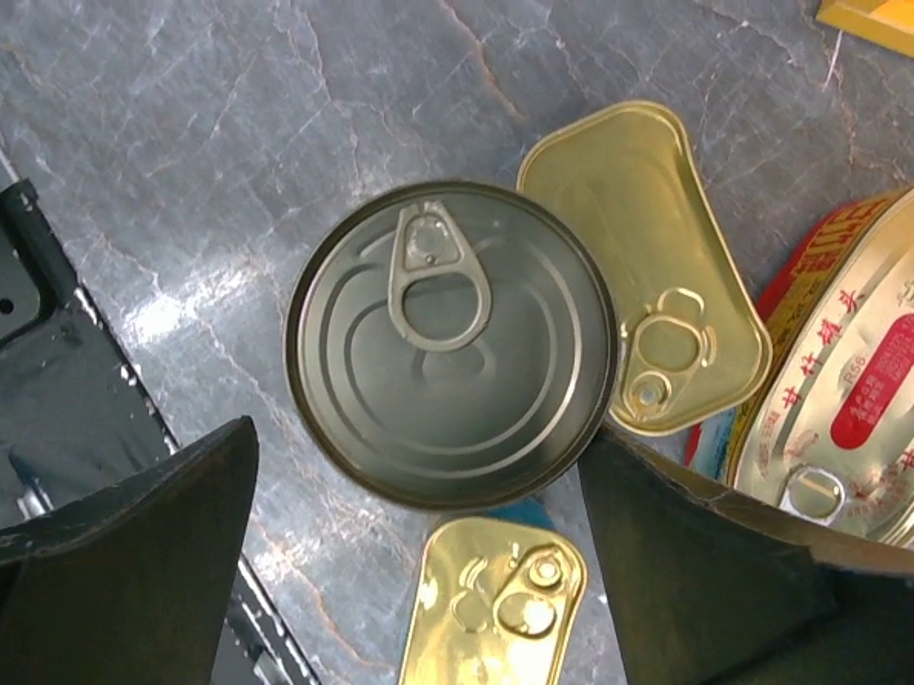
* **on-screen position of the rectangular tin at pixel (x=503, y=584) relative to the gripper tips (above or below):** below
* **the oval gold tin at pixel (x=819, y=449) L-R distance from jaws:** 13.6 cm to the right
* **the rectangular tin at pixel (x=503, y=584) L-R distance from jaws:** 2.9 cm to the right
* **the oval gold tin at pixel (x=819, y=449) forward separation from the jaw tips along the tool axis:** 2.4 cm
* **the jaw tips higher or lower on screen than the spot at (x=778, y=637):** higher
